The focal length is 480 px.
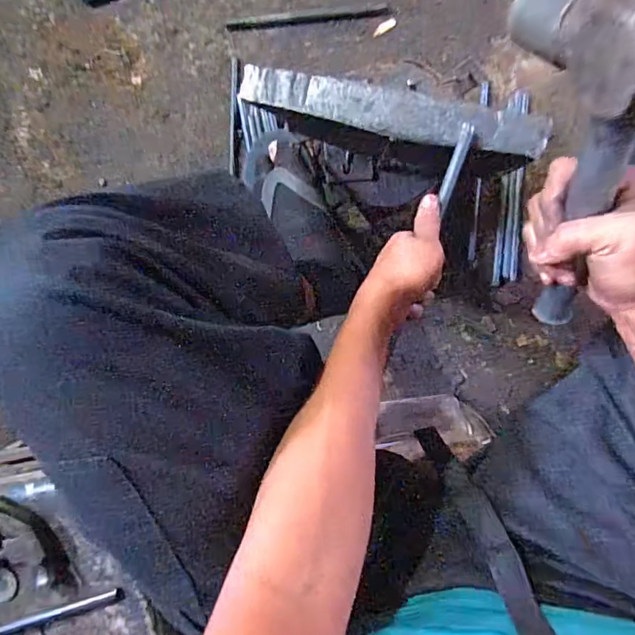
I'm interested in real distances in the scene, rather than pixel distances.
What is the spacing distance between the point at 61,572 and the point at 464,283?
0.693 metres

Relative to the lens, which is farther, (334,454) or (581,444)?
(581,444)

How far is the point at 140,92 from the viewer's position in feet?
2.773

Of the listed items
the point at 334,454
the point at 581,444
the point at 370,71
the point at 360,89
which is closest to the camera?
the point at 334,454

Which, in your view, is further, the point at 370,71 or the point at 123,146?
the point at 123,146

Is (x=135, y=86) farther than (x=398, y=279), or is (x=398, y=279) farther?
(x=135, y=86)

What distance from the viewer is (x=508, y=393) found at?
828 millimetres

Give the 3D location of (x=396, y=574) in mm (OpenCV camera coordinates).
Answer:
(57, 184, 343)

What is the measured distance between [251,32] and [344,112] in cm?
47.4

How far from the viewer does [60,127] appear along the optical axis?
2.820 feet

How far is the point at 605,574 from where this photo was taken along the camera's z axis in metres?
0.353

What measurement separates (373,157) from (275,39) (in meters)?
0.364

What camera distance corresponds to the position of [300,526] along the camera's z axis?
0.908ft

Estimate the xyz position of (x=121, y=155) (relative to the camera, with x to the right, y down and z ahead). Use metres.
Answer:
(-0.347, -0.288, 0.850)

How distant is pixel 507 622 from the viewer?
0.995ft

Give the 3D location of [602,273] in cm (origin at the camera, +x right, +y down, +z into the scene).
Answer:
(18.3, -2.8, 30.6)

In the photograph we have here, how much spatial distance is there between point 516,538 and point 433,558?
0.076 m

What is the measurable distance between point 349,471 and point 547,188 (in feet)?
0.749

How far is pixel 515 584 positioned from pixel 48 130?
0.964 metres

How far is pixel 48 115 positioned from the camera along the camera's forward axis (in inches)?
33.75

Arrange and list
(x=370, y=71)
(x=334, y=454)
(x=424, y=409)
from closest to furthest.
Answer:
(x=334, y=454) → (x=370, y=71) → (x=424, y=409)

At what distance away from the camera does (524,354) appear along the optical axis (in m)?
0.824

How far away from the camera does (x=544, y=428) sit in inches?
16.53
